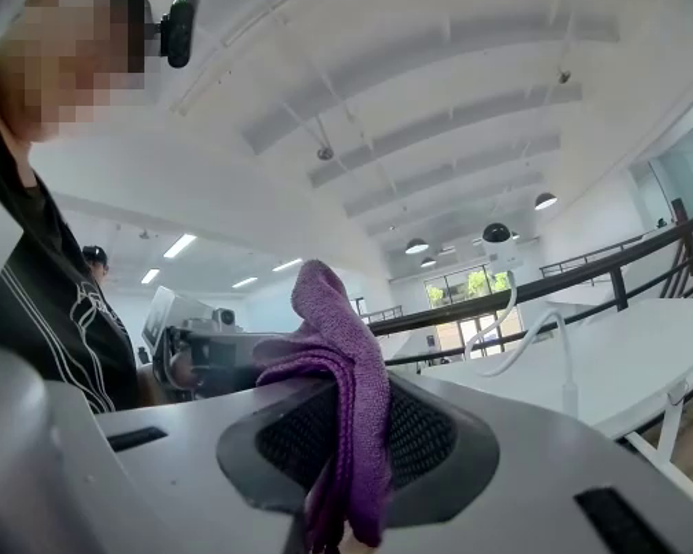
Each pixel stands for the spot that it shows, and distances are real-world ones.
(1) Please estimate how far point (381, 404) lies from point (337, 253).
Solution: From point (381, 404) to point (337, 253) it is 5.3 meters.
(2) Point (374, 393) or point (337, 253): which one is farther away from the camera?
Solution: Of the pair point (374, 393) and point (337, 253), the one farther out is point (337, 253).
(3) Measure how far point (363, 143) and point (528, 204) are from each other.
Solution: Measured point to point, point (363, 143) and point (528, 204) are 6.1 meters apart.
